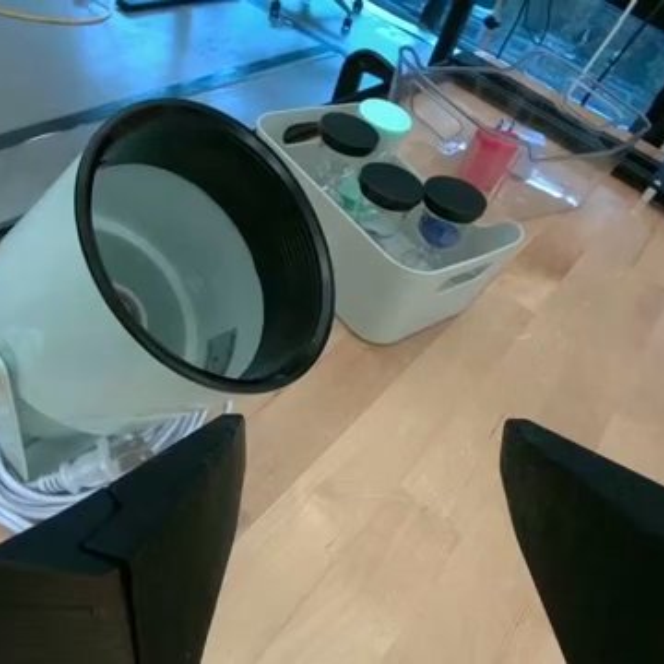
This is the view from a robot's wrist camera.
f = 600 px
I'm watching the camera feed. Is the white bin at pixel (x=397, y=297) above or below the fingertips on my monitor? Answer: Above.
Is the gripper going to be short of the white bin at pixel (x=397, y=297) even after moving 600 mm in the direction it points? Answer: No.
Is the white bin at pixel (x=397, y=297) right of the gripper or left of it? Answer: Right.
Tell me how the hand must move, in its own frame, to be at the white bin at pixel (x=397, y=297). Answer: 43 mm to the right; 55 mm down; 287 mm forward.
